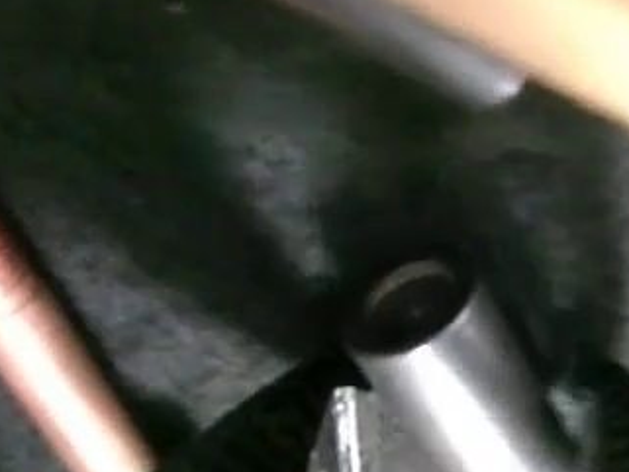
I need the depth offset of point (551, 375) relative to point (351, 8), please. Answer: Approx. 2.8 centimetres.
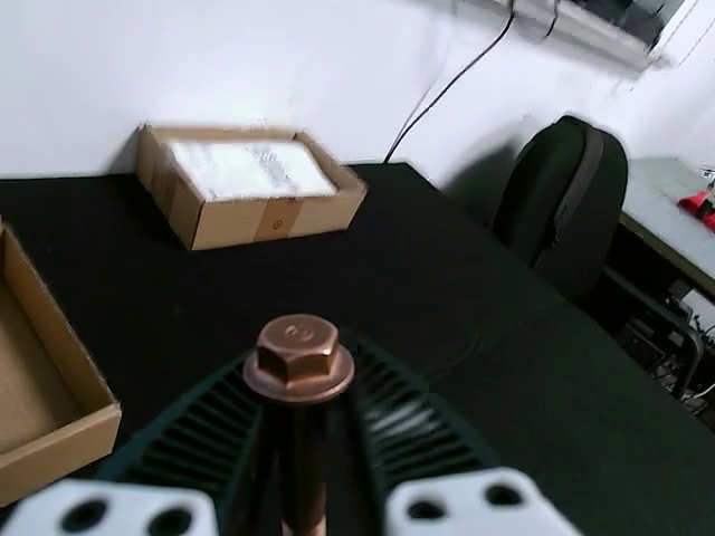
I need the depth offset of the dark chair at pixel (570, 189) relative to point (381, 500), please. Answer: Approx. 76.4 centimetres.
